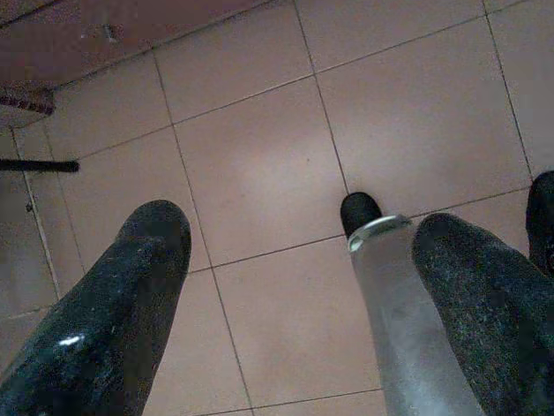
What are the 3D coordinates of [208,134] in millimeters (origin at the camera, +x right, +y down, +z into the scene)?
(-126, -135, 663)

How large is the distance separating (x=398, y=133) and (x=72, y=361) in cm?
61.0

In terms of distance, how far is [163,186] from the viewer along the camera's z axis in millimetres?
688

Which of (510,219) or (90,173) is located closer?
(510,219)

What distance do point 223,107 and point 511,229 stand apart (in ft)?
1.734

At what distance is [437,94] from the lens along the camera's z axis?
1.906ft

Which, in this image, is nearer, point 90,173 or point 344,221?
point 344,221

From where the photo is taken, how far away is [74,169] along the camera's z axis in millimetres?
716

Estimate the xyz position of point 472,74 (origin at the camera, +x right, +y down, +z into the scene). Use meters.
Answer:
(0.314, -0.214, 0.569)

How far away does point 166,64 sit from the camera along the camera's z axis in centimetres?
67.0

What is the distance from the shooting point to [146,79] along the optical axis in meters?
0.681

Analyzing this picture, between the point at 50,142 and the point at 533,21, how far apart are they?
35.17 inches

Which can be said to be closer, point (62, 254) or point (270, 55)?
point (270, 55)

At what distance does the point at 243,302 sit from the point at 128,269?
629 mm

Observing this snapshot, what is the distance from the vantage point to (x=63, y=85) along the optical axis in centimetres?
72.3

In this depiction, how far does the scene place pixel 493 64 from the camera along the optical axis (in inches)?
22.13

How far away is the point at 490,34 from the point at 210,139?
0.495 m

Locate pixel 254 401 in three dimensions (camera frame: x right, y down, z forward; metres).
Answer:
(-0.043, 0.369, 0.685)

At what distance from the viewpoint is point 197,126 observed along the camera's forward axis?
667mm

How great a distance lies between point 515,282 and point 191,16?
694 millimetres

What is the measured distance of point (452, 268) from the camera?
82 mm
